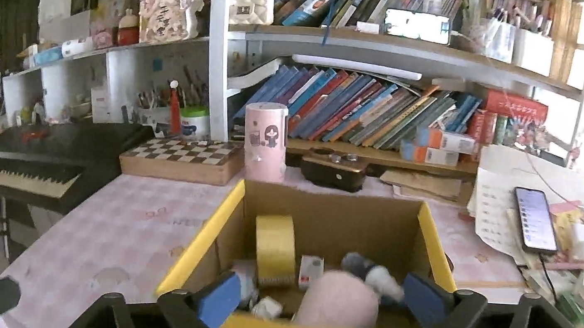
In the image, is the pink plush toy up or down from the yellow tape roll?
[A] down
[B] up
A
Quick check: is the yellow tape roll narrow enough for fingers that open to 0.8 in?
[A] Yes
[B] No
B
